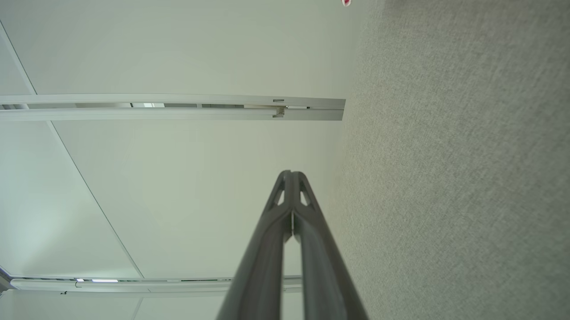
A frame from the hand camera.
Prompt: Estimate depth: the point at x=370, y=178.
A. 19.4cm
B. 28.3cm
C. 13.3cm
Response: B. 28.3cm

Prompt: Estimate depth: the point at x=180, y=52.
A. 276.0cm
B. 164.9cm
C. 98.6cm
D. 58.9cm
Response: D. 58.9cm

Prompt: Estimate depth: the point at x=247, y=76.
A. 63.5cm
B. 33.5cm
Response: A. 63.5cm

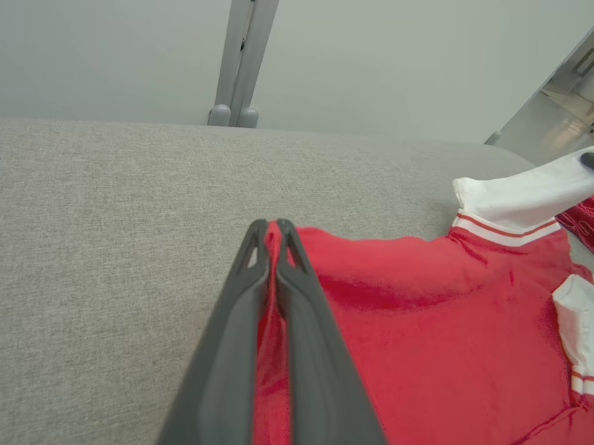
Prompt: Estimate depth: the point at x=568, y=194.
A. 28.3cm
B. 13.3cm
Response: A. 28.3cm

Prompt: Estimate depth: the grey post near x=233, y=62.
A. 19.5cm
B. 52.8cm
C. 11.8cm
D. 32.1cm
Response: B. 52.8cm

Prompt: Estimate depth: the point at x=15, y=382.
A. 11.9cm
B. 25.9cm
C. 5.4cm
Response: A. 11.9cm

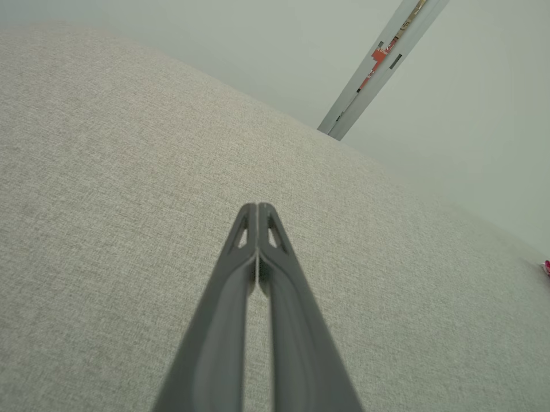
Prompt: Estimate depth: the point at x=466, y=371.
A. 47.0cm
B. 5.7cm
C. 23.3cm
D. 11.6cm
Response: C. 23.3cm

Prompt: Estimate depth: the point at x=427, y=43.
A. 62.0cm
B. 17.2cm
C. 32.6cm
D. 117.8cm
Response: A. 62.0cm

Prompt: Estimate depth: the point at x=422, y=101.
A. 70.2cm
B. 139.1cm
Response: A. 70.2cm

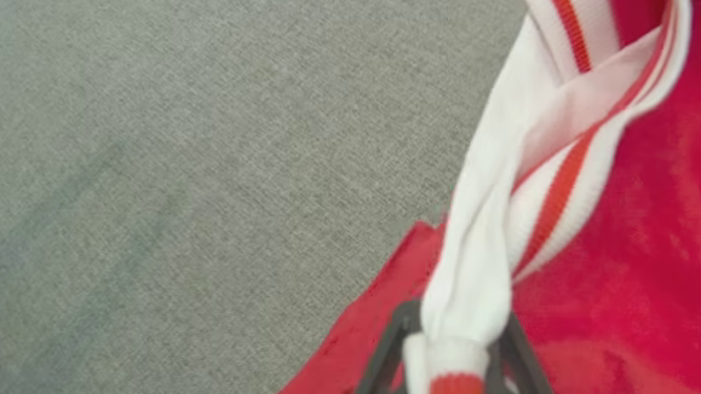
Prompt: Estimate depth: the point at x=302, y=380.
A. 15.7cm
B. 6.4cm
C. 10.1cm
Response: A. 15.7cm

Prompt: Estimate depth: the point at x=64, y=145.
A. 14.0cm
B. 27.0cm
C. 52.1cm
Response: B. 27.0cm

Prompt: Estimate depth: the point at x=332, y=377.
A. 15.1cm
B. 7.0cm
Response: A. 15.1cm

